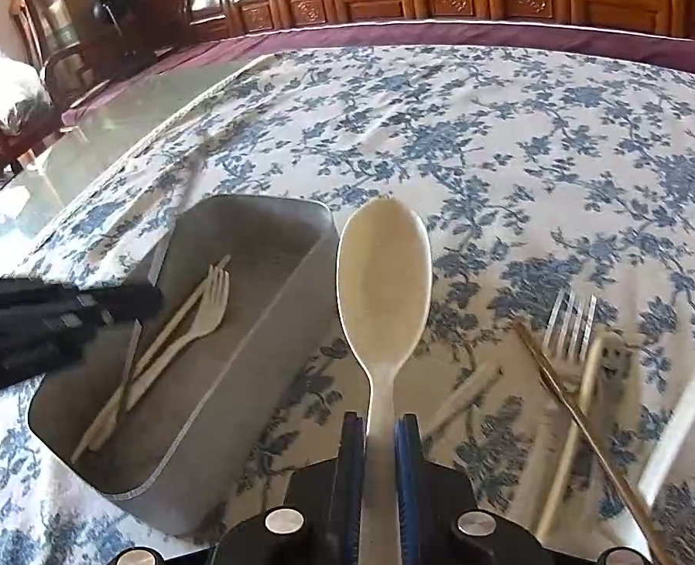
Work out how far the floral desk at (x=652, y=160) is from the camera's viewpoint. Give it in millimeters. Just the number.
344
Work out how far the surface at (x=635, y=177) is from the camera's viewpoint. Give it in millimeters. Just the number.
332
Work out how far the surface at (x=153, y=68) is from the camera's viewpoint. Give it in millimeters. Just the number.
1510
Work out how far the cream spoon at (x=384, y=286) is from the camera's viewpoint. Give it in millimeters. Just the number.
153
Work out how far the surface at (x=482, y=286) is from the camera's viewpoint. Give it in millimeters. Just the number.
286
